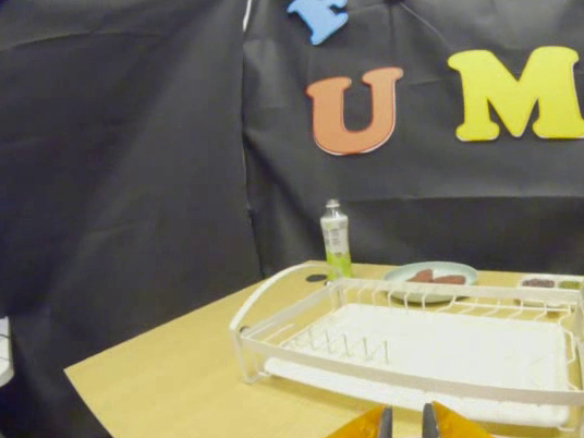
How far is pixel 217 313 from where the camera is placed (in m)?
0.702

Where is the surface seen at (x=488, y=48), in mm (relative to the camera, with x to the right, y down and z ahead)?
(464, -563, 739)

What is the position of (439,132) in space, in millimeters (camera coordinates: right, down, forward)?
(365, -273, 840)

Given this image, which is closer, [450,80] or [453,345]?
[453,345]

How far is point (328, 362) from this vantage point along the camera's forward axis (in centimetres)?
31.1

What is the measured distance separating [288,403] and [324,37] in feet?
3.746

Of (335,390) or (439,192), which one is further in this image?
(439,192)

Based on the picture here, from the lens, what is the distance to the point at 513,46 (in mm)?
696

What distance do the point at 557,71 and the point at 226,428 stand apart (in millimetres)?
1052

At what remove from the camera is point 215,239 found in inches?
42.52

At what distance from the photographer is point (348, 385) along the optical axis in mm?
321

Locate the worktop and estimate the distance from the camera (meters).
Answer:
[193, 394], 0.375 meters

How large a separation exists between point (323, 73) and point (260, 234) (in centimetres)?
62.5

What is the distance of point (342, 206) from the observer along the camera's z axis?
102.7 centimetres

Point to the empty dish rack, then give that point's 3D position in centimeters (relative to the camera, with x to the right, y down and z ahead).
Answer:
(428, 350), at (16.3, 18.6, 38.1)

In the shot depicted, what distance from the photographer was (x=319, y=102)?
1.037m

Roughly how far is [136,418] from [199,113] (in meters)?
0.970

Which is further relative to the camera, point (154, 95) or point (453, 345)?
point (154, 95)

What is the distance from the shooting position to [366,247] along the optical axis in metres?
0.991
